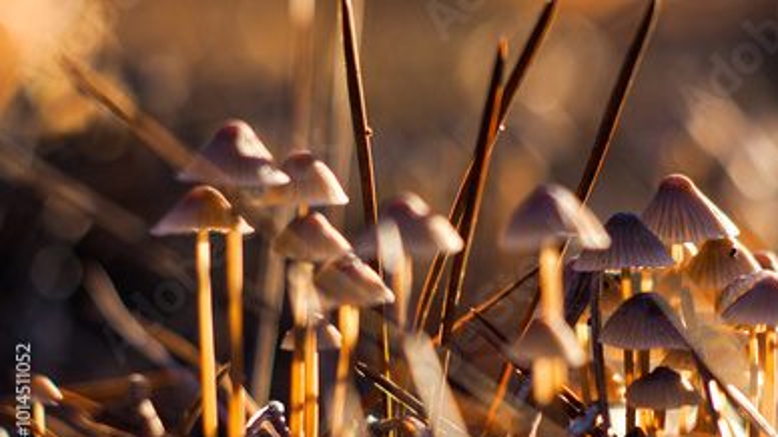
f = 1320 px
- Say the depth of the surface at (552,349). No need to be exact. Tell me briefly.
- The depth of the surface at (552,349) is 18 cm.
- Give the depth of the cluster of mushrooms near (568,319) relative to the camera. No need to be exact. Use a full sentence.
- From the viewpoint of this photo, the cluster of mushrooms near (568,319) is 21 cm away.
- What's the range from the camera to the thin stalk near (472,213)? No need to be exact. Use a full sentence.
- The thin stalk near (472,213) lies at roughly 19 cm from the camera.
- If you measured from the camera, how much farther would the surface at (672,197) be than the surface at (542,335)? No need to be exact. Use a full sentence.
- The surface at (672,197) is more remote from the camera than the surface at (542,335) by 3 cm.
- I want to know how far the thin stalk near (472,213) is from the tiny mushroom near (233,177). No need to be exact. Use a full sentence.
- Between the thin stalk near (472,213) and the tiny mushroom near (233,177), the distance is 3 cm.
